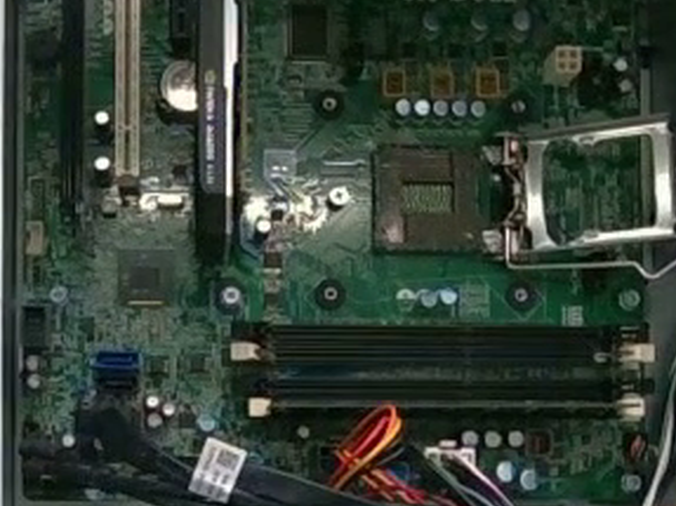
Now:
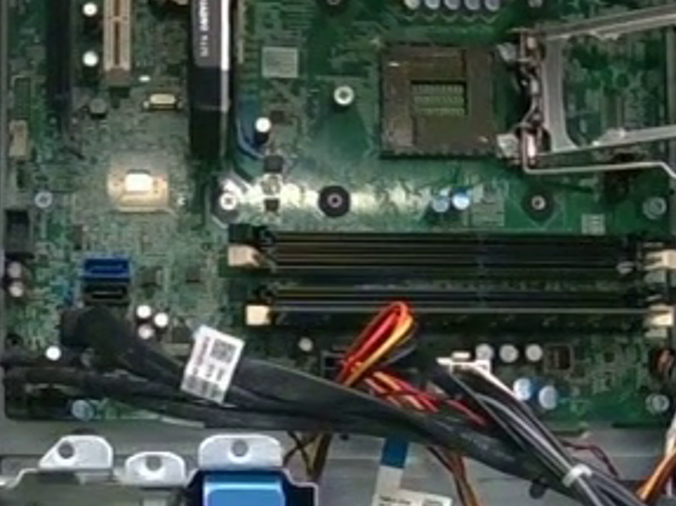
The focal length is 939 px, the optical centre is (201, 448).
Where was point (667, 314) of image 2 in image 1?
[640, 405]
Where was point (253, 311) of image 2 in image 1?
[254, 403]
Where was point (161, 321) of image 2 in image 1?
[168, 409]
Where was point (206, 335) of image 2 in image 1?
[212, 445]
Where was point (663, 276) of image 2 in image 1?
[636, 367]
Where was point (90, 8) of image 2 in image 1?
[102, 116]
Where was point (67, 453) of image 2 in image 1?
out of view
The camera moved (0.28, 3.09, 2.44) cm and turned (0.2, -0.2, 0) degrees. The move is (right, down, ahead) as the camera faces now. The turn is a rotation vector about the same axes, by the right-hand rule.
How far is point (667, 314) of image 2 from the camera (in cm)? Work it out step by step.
Same point in image 1: (640, 405)
Lens distortion: small
Without the rotation = (640, 405) rotated by (-0.2, 0.2, 0) degrees = (644, 408)
Shift in y = 408 − 314 = 94 px
Pixels from centre = 408 − 448 = -40 px
Depth = (focal length × move down − pixels from centre × move ahead) ÷ shift = (939 × 3.09 − (-40) × 2.44) ÷ 94 = (2901.51 − (-97.6)) ÷ 94 = 2999.11 ÷ 94 = 31.9 cm
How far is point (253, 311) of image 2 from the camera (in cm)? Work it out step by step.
Same point in image 1: (254, 403)
Lens distortion: small
Without the rotation = (254, 403) rotated by (-0.2, 0.2, 0) degrees = (257, 406)
Shift in y = 406 − 311 = 95 px
Pixels from centre = 406 − 448 = -42 px
Depth = (focal length × move down − pixels from centre × move ahead) ÷ shift = (939 × 3.09 − (-42) × 2.44) ÷ 95 = (2901.51 − (-102.48)) ÷ 95 = 3003.99 ÷ 95 = 31.6 cm
